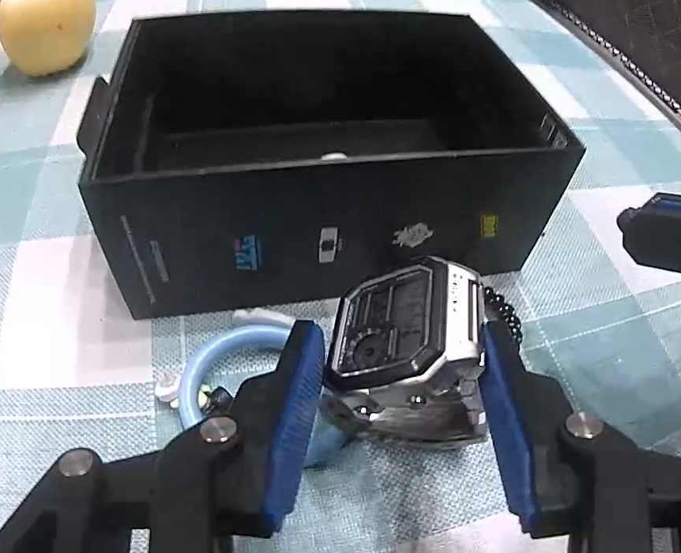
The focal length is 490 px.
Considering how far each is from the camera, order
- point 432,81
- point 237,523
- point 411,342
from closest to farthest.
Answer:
point 237,523, point 411,342, point 432,81

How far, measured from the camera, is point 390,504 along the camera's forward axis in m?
0.151

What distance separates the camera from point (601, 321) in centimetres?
20.2

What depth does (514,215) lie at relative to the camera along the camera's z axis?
180 millimetres

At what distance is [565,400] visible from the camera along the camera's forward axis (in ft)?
0.280

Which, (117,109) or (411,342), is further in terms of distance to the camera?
(117,109)

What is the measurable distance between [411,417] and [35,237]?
189 millimetres

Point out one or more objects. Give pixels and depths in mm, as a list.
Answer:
- black box (319, 225): 160 mm

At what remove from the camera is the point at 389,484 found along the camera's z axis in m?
0.155

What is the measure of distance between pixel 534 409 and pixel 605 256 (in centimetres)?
17.9

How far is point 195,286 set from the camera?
6.81 inches

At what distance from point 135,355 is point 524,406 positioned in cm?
14.4

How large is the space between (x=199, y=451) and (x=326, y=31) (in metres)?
0.205

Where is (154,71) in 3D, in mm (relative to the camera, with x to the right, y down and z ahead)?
(-94, -97, 211)

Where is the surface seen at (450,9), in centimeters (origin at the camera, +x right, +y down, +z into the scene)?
(10.1, -25.2, 40.3)

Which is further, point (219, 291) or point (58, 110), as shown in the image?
point (58, 110)

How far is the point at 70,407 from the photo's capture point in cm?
15.8

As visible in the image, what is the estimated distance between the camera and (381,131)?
26.6 cm
